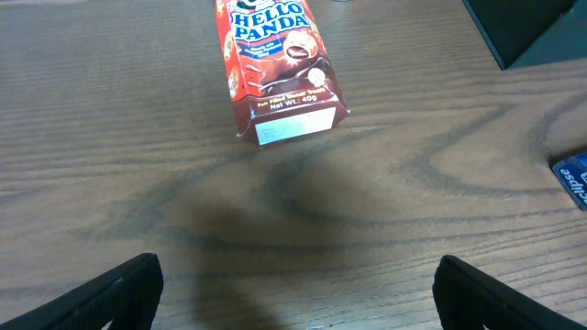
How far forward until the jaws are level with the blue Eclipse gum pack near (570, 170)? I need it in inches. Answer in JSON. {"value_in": 4.8}
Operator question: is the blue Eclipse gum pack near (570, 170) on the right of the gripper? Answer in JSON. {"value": true}
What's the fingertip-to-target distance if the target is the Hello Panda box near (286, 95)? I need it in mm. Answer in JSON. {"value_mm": 124}
